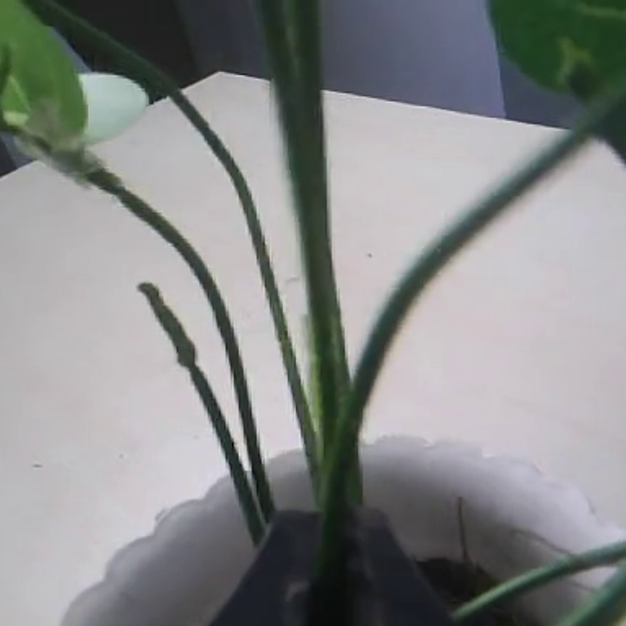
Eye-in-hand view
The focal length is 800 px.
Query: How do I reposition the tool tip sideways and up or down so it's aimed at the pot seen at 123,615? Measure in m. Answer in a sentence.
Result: Go 0.042 m left and 0.034 m down.
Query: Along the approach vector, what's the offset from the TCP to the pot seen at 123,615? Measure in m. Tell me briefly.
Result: Something like 0.033 m.
